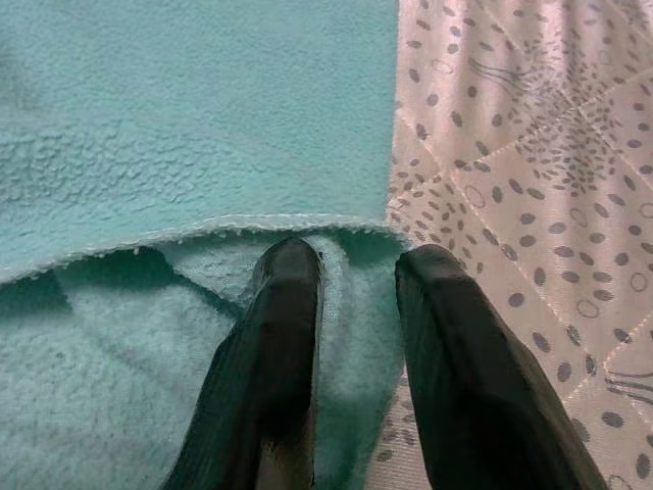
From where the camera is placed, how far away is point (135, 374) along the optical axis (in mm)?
94

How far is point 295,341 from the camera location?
0.06m

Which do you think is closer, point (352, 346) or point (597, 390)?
point (352, 346)

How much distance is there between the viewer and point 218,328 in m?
0.10

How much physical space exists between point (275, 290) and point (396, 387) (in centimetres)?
5.6

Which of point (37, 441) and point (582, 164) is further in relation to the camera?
point (582, 164)

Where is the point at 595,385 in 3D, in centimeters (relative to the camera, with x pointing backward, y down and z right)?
(-16.0, 5.5, 10.2)

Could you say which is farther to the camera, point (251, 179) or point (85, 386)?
point (251, 179)

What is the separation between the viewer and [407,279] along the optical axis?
0.291ft

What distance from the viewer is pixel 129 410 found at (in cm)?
9.3

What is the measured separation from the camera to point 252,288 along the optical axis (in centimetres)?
9.2

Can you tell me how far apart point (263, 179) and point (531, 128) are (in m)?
0.15

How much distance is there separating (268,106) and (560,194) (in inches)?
5.55

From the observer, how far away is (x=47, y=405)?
0.09 m

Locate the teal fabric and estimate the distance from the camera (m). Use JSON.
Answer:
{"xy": [352, 306], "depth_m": 0.104}

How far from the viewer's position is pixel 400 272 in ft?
0.30

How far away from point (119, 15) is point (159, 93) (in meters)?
0.04

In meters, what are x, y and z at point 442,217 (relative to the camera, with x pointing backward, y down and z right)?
(-0.171, -0.010, 0.047)
